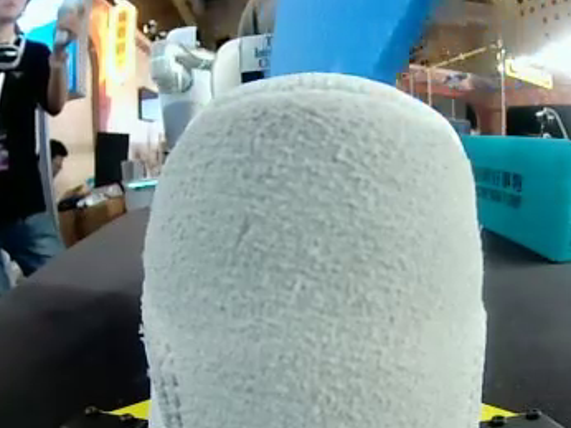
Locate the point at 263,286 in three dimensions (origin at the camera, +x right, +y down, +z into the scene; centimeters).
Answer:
(-0.3, 1.0, 4.7)

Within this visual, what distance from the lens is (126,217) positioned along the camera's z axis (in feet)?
2.321

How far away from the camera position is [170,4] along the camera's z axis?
4.912 metres

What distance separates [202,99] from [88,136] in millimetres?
2821

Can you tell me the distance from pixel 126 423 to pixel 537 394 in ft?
0.616

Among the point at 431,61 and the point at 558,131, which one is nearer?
the point at 558,131

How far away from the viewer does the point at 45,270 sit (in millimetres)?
379

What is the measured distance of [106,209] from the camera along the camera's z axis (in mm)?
1734

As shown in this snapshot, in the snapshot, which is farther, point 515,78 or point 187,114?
point 515,78

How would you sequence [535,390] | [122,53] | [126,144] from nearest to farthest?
1. [535,390]
2. [126,144]
3. [122,53]

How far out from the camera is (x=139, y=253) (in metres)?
0.427

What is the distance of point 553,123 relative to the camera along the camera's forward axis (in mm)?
4631

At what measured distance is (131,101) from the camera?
176.55 inches

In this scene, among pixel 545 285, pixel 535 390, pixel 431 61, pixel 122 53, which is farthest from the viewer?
pixel 431 61

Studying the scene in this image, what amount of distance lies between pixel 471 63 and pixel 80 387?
263.90 inches

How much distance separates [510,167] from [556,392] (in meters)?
0.344

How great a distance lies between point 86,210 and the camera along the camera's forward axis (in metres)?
1.653

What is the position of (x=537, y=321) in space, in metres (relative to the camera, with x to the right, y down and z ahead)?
(0.186, 0.073, 0.199)

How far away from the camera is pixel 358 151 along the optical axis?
0.163 ft

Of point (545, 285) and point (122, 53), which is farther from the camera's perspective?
point (122, 53)

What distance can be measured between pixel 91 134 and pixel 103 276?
4416 mm

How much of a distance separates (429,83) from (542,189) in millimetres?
6343

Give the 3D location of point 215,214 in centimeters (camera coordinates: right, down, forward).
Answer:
(-1.0, 0.0, 5.0)
